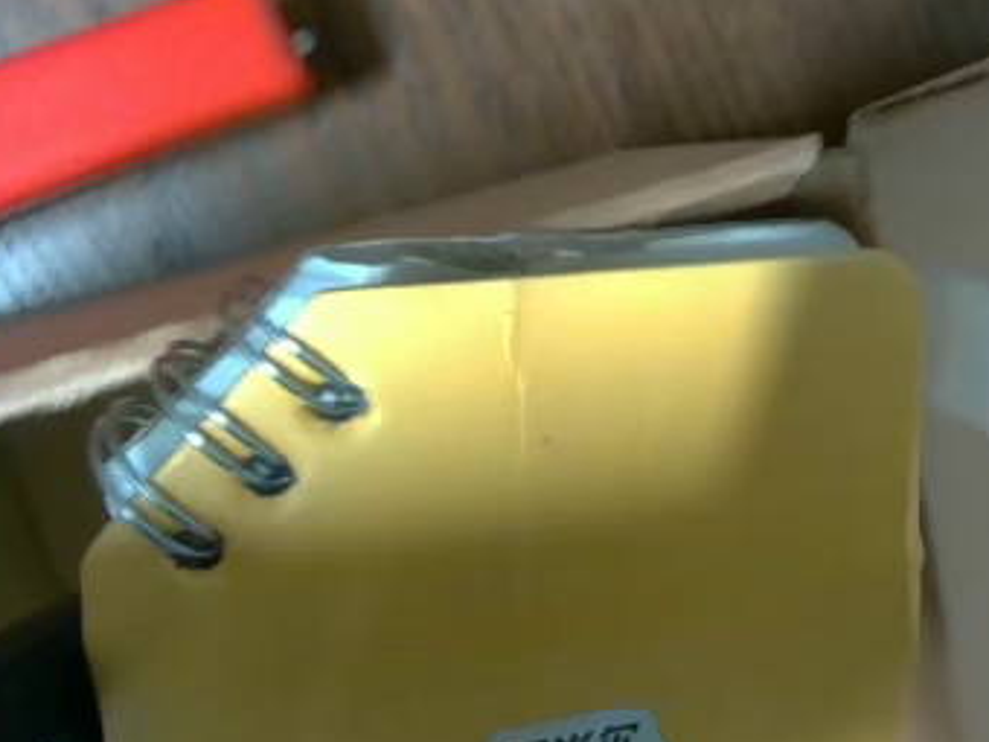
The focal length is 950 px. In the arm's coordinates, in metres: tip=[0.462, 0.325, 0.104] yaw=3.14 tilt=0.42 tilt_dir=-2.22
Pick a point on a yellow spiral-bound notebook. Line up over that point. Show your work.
Yellow spiral-bound notebook: pixel (545, 603)
Spot straight below the gripper: (603, 645)
Error right in the picture ≈ -0.008 m
Error up in the picture ≈ 0.011 m
Picture right, in the arm's axes = (cos(yaw), sin(yaw)) = (cos(3.14), sin(3.14)) = (-1.000, 0.002)
Picture up, in the arm's axes = (-sin(yaw), cos(yaw)) = (-0.002, -1.000)
Move = error right × picture right + error up × picture up = -0.008 × (-1.000, 0.002) + 0.011 × (-0.002, -1.000) = (0.008, -0.011) m
New position = tip + move = (0.462, 0.325) + (0.008, -0.011) = (0.470, 0.314) m
Distance to move = √(0.008² + (-0.011)²) = 0.014 m
Lined up to begin with (within 0.02 m)? 0.014 < 0.02, so yes
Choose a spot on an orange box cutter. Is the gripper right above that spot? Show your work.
Orange box cutter: pixel (4, 138)
Spot straight below the gripper: (603, 645)
Error right in the picture ≈ -0.074 m
Error up in the picture ≈ 0.054 m
Picture right, in the arm's axes = (cos(yaw), sin(yaw)) = (cos(3.14), sin(3.14)) = (-1.000, 0.002)
Picture up, in the arm's axes = (-sin(yaw), cos(yaw)) = (-0.002, -1.000)
Move = error right × picture right + error up × picture up = -0.074 × (-1.000, 0.002) + 0.054 × (-0.002, -1.000) = (0.074, -0.054) m
New position = tip + move = (0.462, 0.325) + (0.074, -0.054) = (0.536, 0.271) m
Distance to move = √(0.074² + (-0.054)²) = 0.092 m
Lined up (within 0.02 m)? 0.092 ≥ 0.02, so no
